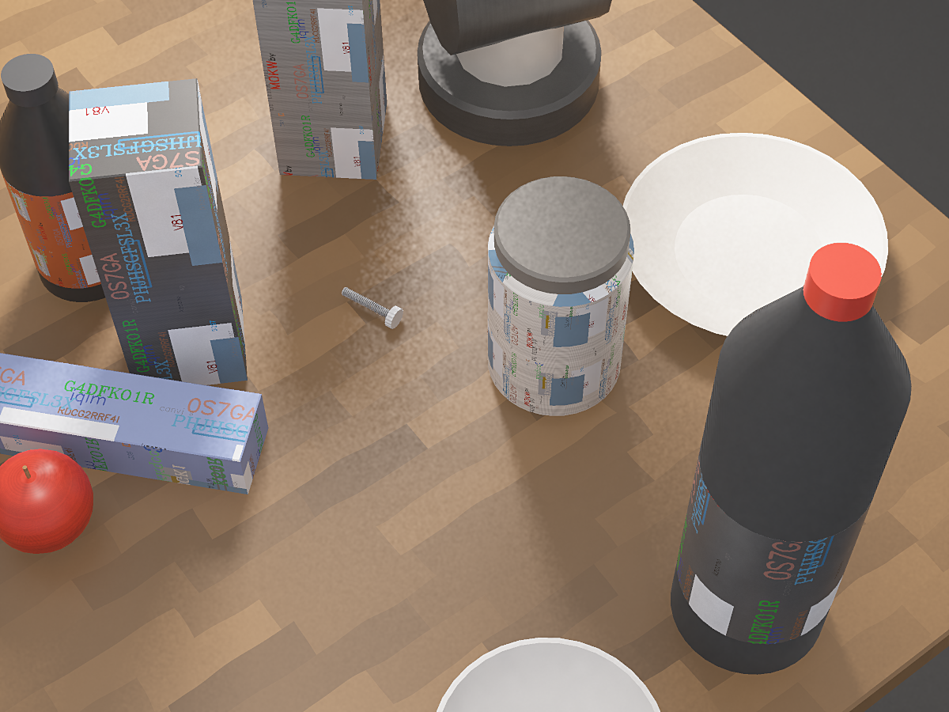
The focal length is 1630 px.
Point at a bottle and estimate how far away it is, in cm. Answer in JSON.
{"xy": [44, 178], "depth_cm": 96.3}
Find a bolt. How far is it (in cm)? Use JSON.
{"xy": [389, 315], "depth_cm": 103.9}
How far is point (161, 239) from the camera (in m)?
0.904
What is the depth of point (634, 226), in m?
1.071
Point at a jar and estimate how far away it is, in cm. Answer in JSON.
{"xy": [558, 294], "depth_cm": 91.0}
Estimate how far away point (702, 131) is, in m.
1.146
